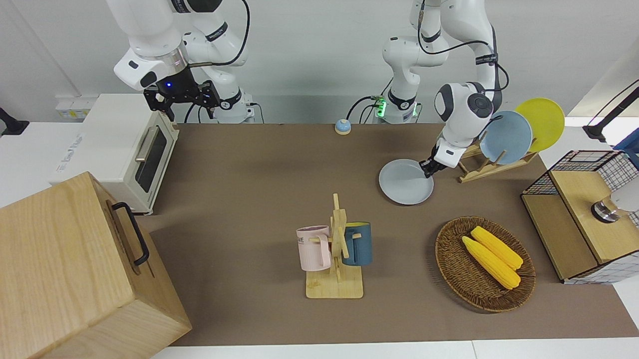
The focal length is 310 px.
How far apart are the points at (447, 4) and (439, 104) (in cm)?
26.2
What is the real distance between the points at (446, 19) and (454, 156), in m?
0.376
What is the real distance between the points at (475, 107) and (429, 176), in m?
0.342
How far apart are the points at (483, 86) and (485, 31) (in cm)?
14.4
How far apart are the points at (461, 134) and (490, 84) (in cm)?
17.9
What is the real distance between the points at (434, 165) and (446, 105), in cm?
22.3
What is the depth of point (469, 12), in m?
0.796
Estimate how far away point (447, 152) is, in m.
0.883
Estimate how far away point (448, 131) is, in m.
0.869
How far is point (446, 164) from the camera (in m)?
0.882
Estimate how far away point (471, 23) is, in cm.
80.6
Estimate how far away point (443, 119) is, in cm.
87.7
